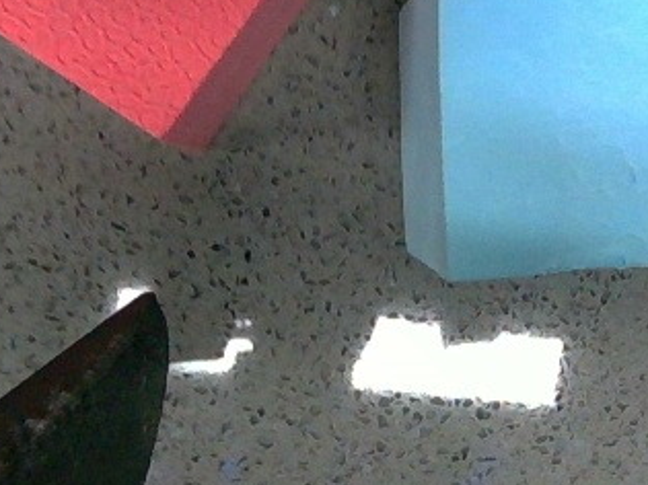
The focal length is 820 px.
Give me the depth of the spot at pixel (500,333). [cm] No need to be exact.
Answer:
22 centimeters
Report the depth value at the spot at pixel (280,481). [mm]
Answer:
217 millimeters
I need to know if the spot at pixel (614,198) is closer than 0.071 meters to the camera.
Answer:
no
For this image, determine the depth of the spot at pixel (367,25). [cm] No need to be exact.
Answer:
21 centimeters
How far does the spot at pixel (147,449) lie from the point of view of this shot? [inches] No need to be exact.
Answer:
4 inches
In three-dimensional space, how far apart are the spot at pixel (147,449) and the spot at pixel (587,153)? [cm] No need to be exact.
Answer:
10 centimeters
